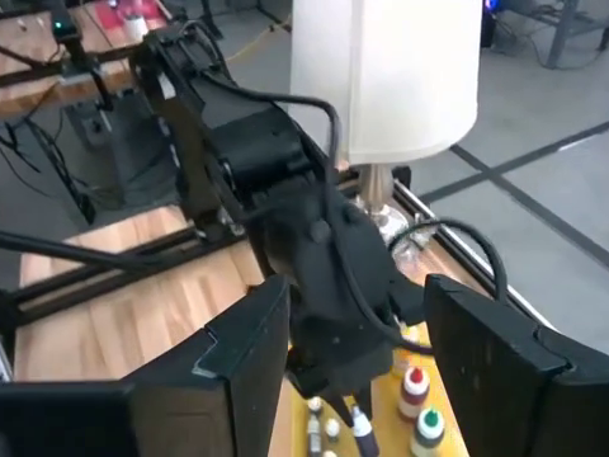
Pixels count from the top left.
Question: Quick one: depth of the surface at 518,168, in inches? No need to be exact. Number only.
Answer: 87

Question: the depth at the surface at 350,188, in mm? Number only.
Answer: 870

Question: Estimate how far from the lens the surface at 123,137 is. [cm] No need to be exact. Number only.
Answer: 241

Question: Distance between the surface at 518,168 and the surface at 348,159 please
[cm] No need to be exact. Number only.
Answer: 207

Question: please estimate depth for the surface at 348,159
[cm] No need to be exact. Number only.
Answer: 49

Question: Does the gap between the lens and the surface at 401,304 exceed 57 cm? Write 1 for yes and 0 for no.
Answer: 0

